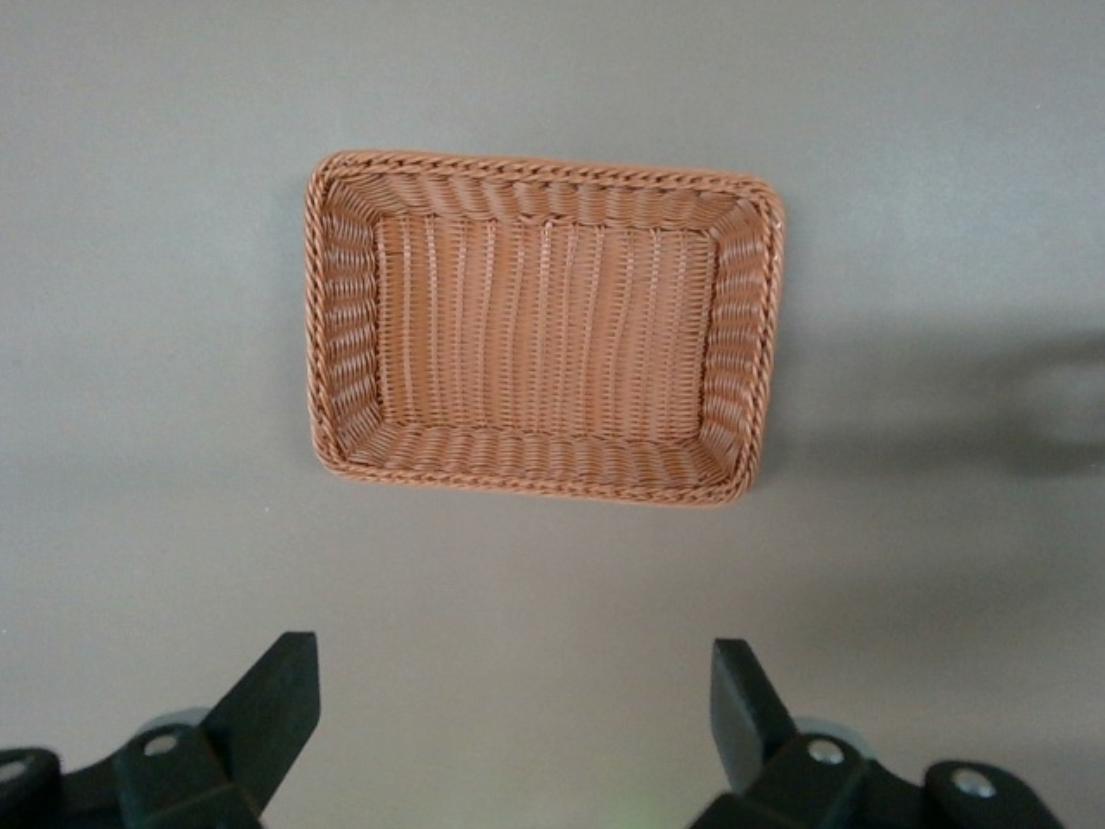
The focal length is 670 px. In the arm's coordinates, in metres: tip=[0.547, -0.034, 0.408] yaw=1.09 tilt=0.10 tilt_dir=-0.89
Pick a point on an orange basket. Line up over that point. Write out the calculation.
Orange basket: at (530, 327)
Going straight down, the gripper lands at: (564, 410)
Gap right in the picture: about -0.026 m
Gap up in the picture: about 0.070 m
Picture right, in the arm's axes = (cos(yaw), sin(yaw)) = (cos(1.09), sin(1.09)) = (0.462, 0.887)
Picture up, in the arm's axes = (-sin(yaw), cos(yaw)) = (-0.887, 0.462)
Move = gap right * picture right + gap up * picture up = -0.026 * (0.462, 0.887) + 0.070 * (-0.887, 0.462) = (-0.074, 0.009) m
Target = tip + move = (0.547, -0.034) + (-0.074, 0.009) = (0.473, -0.025) m
Distance to move = sqrt((-0.074)^2 + 0.009^2) = 0.075 m
Already lined up (within 0.02 m)? 0.075 >= 0.02, so no
